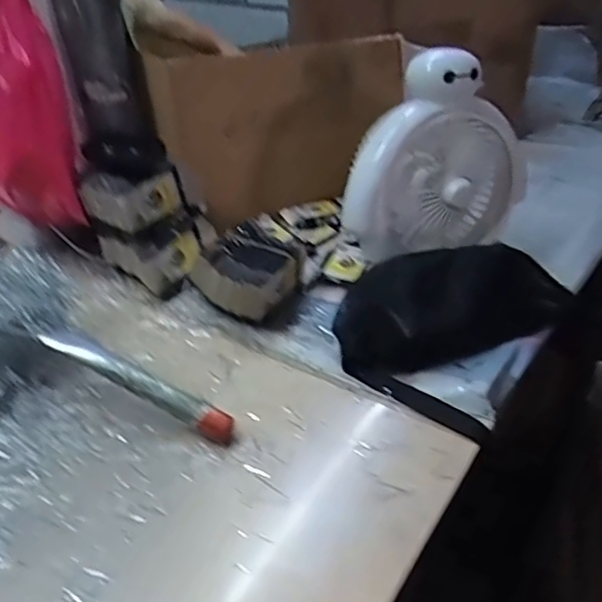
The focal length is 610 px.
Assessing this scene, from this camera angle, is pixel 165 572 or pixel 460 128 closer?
pixel 165 572

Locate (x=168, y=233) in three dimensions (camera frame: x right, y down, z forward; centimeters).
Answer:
(-17.2, -8.8, 79.0)

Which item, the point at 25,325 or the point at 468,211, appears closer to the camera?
the point at 25,325

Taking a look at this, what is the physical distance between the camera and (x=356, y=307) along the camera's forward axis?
65.9 cm

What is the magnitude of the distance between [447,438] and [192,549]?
252 millimetres

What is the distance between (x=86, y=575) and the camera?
466 millimetres

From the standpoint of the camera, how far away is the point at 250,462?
21.82 inches

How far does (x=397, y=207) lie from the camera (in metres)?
0.782

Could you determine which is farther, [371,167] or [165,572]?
[371,167]

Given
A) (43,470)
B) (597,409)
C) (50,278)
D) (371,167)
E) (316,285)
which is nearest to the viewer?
(43,470)

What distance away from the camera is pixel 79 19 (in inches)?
28.68

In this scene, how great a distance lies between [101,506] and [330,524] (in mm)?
196

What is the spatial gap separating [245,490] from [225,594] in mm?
93

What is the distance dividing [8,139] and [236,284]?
0.335 metres

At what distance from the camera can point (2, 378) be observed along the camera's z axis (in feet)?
1.958

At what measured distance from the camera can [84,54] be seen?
74.5cm

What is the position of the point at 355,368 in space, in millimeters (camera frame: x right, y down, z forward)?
(58, 72, 642)

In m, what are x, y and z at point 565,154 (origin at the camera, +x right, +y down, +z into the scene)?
(0.487, -0.269, 1.117)

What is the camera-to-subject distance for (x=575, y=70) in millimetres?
1505

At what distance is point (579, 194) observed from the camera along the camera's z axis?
109.6 centimetres

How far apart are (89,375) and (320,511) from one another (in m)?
0.284

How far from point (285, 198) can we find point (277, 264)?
0.354 m

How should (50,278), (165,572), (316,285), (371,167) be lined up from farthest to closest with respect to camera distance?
1. (316,285)
2. (371,167)
3. (50,278)
4. (165,572)
